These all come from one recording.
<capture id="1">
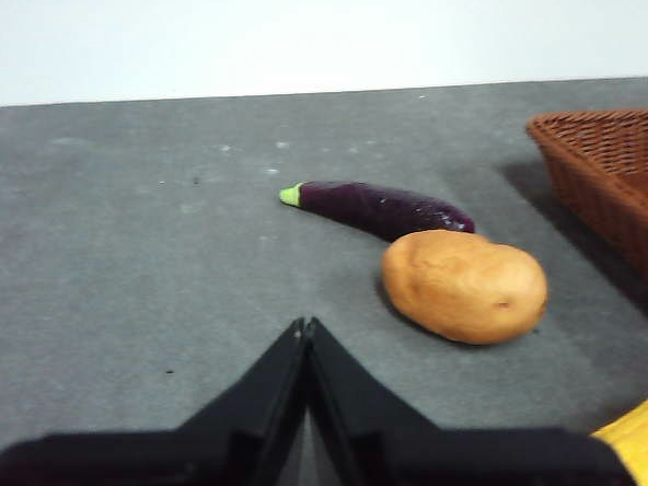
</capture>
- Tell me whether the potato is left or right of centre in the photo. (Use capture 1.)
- Right
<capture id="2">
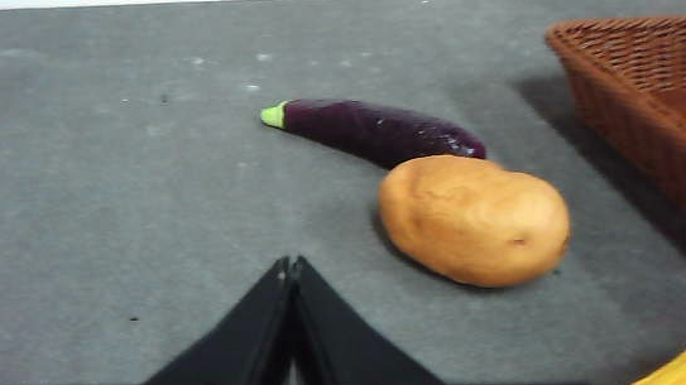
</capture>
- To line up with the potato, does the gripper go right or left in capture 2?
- Right
